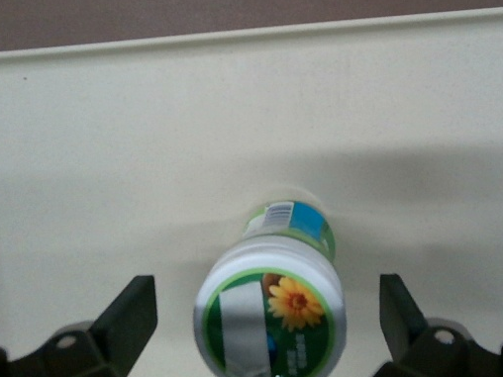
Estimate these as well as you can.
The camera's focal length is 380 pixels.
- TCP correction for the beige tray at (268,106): 0 centimetres to the left, 7 centimetres up
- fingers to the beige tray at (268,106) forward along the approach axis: 6 centimetres
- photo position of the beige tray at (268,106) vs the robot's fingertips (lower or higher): higher
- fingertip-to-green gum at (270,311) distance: 2 centimetres
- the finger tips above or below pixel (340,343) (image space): above
